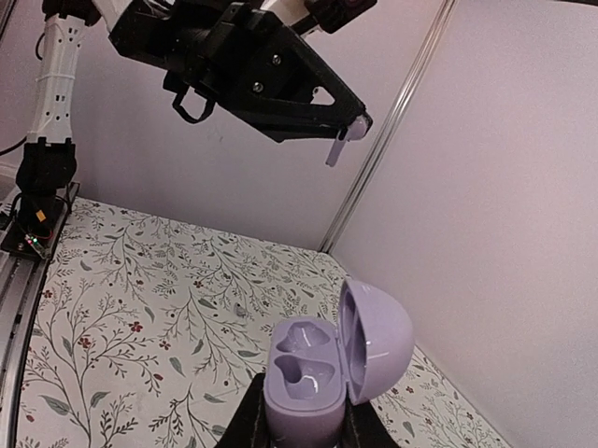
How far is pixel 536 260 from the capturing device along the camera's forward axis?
1.646 feet

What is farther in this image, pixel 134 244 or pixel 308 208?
pixel 308 208

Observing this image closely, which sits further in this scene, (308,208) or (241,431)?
(308,208)

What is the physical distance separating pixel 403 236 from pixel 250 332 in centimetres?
48.8

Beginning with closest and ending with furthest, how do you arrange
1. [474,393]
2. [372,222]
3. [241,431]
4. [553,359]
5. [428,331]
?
[241,431] → [553,359] → [474,393] → [428,331] → [372,222]

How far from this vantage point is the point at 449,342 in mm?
610

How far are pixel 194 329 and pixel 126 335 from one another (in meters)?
0.10

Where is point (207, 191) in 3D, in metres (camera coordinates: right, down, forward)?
(-0.226, -0.074, 0.761)

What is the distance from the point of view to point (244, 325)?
0.47m

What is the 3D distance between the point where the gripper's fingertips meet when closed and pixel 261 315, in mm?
444

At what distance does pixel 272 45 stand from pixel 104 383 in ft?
1.14

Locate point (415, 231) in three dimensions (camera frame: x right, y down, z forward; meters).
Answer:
(0.289, 0.023, 0.763)

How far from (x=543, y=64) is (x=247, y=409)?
85.0 centimetres

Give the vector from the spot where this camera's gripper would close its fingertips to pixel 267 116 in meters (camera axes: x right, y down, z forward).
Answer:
(-0.020, -0.114, 0.086)

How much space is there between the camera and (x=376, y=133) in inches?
35.55

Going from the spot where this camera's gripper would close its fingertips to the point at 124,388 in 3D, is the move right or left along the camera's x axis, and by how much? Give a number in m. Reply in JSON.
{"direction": "left", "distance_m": 0.186}

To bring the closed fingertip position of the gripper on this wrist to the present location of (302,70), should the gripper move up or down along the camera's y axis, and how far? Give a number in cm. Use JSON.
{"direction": "up", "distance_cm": 14.8}

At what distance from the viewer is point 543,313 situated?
465 mm

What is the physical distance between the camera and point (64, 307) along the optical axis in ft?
1.03

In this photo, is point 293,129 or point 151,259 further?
point 151,259

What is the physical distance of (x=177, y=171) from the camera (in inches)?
27.63

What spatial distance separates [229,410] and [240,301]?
23.0 cm

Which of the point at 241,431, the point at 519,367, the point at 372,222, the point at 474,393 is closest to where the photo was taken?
the point at 241,431

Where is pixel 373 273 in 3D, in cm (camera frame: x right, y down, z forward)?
(19.8, 14.1, 83.8)

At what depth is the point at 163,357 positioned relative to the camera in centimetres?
34.0

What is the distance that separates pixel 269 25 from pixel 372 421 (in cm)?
20.0

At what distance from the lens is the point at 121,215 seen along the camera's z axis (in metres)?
0.59
